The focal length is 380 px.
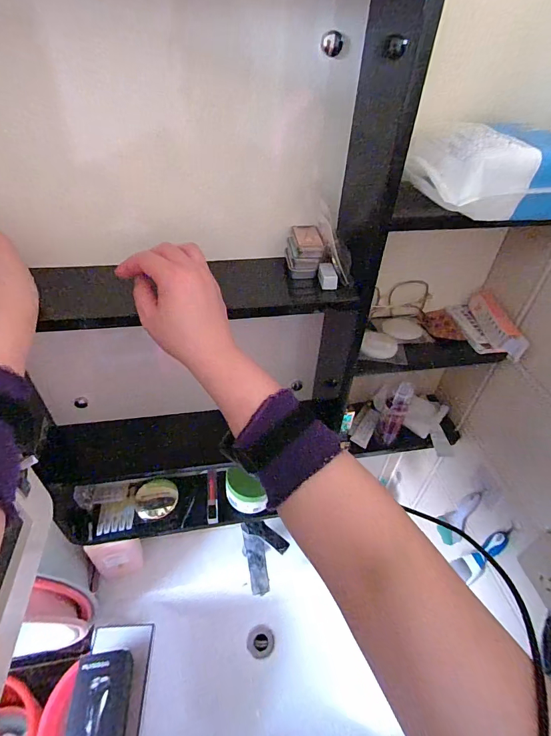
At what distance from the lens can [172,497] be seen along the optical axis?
695mm

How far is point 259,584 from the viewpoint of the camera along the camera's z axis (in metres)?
0.781

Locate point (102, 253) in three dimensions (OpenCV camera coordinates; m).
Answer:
(-0.220, -0.145, 0.482)

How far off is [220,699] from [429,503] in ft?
2.068

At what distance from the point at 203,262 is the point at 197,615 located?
0.878 meters

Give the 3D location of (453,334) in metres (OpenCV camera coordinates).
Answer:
(0.248, -0.046, 0.530)

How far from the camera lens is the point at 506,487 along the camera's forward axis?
0.552 metres

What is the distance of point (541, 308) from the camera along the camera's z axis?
18.61 inches

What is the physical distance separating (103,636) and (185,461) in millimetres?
413

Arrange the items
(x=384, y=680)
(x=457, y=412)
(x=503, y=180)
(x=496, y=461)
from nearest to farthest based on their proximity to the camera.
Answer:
1. (x=384, y=680)
2. (x=503, y=180)
3. (x=496, y=461)
4. (x=457, y=412)

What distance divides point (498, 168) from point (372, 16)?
0.581ft

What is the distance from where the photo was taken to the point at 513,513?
0.539 m

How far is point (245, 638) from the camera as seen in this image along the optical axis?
91.2 centimetres

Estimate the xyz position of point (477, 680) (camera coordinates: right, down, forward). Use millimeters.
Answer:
(126, 196, 237)

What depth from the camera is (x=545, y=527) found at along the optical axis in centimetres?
48.5

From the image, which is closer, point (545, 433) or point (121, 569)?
point (545, 433)

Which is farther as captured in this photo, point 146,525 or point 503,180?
point 146,525

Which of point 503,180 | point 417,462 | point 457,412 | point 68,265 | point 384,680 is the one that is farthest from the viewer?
point 417,462

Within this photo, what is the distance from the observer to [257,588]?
0.784 m

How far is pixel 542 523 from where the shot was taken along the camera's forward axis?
490 mm

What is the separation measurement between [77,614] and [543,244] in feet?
3.347

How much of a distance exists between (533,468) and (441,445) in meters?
0.138

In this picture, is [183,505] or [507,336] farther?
[183,505]
